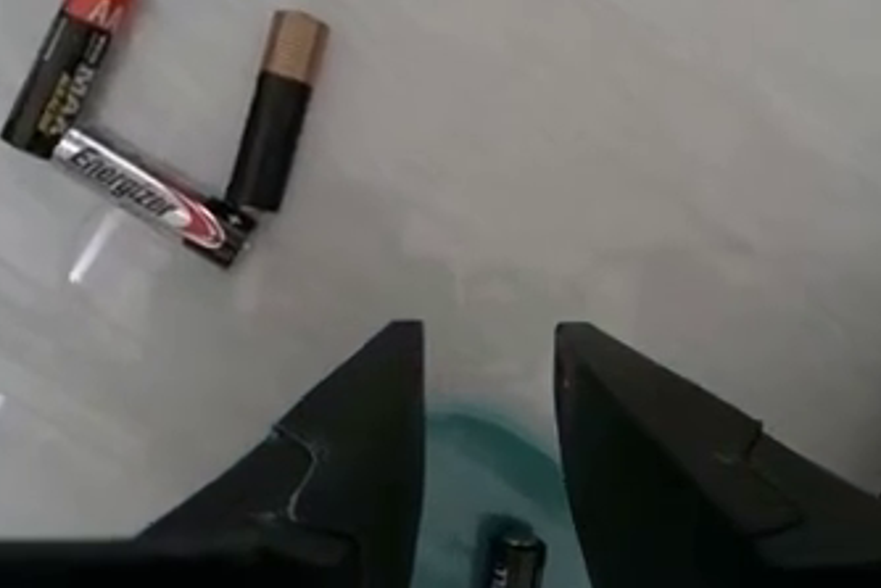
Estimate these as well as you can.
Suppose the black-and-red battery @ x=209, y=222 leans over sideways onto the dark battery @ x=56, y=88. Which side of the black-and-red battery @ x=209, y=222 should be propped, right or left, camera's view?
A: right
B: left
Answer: B
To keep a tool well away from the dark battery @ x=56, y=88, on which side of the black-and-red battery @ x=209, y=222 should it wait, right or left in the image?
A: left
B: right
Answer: B
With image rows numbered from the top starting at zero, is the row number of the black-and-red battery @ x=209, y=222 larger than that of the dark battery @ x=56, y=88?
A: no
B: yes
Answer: B
